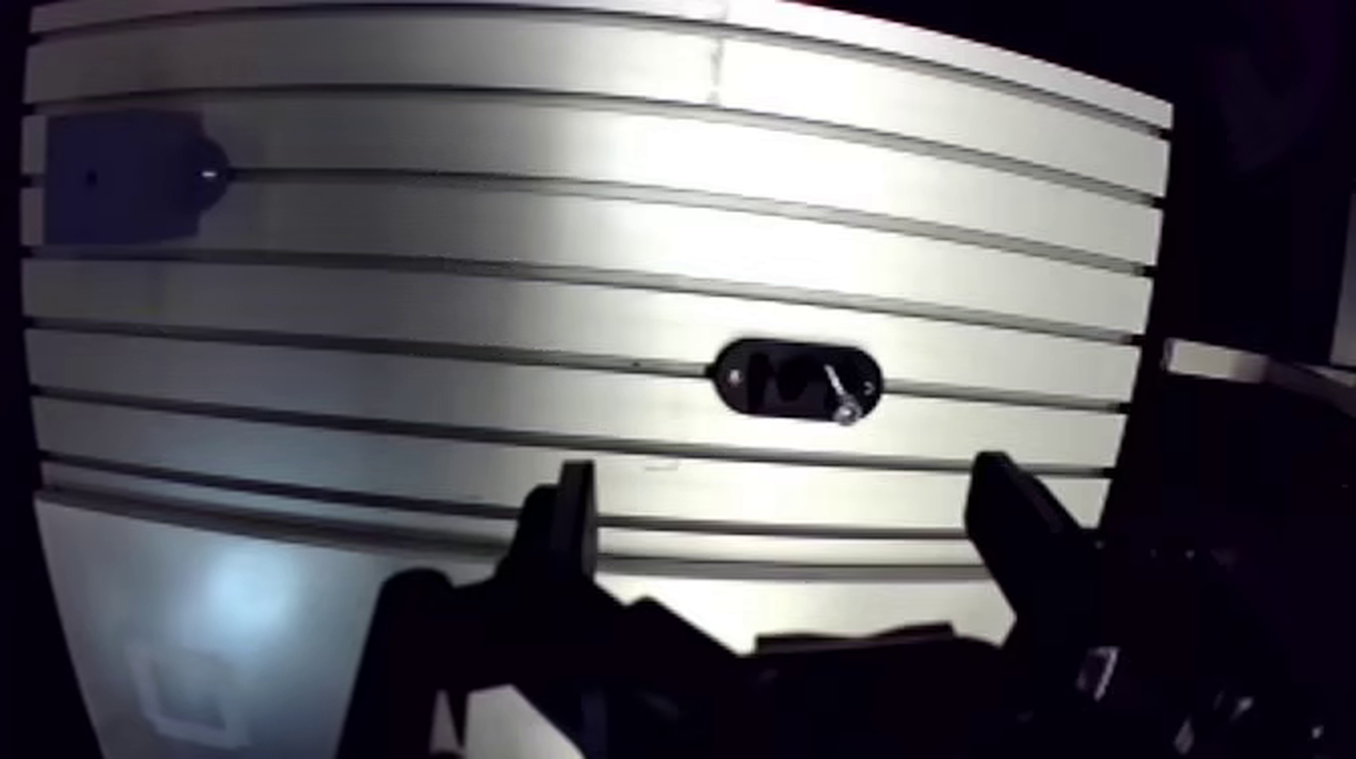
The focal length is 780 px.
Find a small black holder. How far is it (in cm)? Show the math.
Location: (798, 378)
Endpoints: (707, 372), (881, 388)
Size in pixels = √((881 - 707)² + (388 - 372)²) = 175 px
Real size ≈ 10.7 cm
Depth = focal length · real size / size in pixels = 780 · 10.7 / 175 = 47.7 cm
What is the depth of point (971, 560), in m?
0.507
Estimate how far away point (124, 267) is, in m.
0.415
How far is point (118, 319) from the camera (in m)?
0.423
